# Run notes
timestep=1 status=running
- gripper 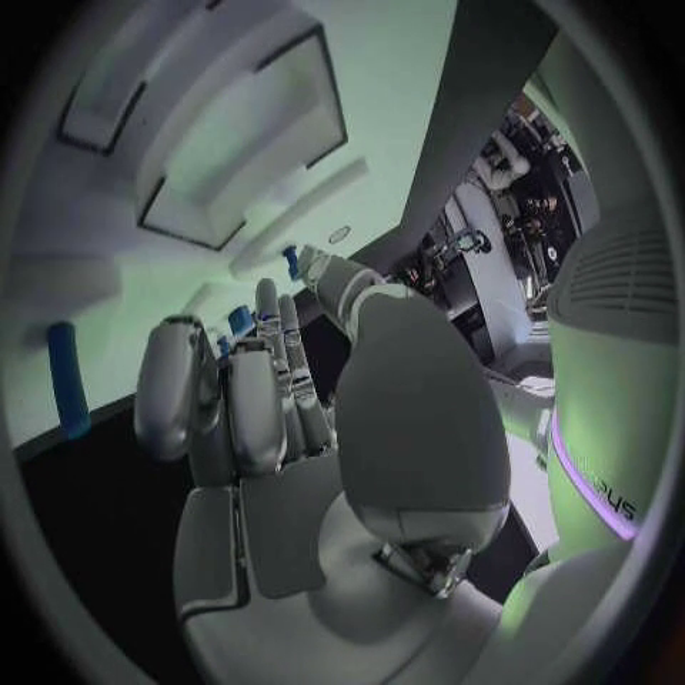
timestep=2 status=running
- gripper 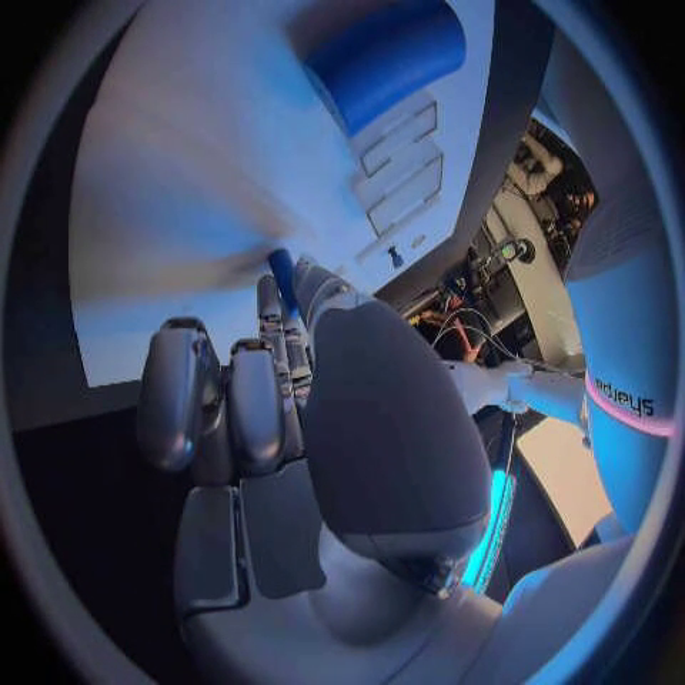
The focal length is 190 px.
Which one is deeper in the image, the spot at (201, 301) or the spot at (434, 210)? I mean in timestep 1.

The spot at (434, 210)

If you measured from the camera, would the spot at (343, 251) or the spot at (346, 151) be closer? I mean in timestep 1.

The spot at (346, 151)

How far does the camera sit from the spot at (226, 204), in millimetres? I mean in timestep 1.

~57 mm

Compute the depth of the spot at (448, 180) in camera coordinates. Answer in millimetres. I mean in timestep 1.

~189 mm

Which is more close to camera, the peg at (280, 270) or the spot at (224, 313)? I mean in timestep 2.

The peg at (280, 270)

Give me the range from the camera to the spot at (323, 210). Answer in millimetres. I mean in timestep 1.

~117 mm

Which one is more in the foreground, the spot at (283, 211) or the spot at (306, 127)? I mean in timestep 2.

The spot at (306, 127)

